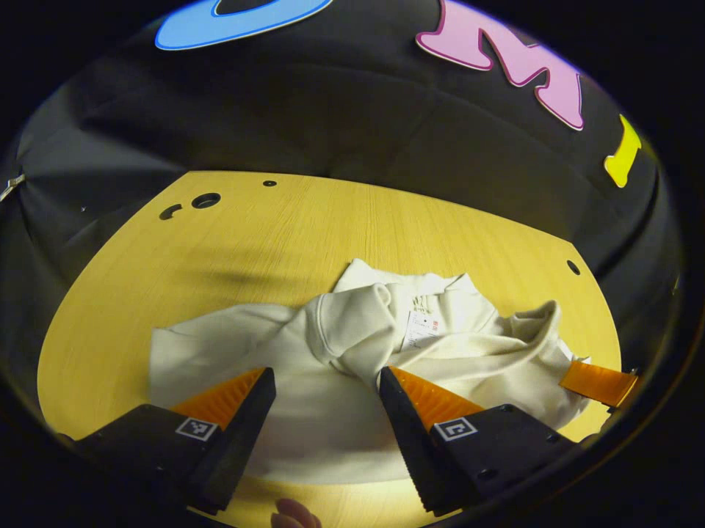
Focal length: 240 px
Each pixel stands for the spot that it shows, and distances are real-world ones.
[request] Judging from the image, how far is point (249, 103) from point (340, 318)?
[reply] 0.347 m
[request] Depth-wise, point (486, 333) or point (313, 111): which comes first?
[reply] point (486, 333)
[request] ok so point (313, 251) and point (186, 385), which one is further away from the camera in this shot
[reply] point (313, 251)
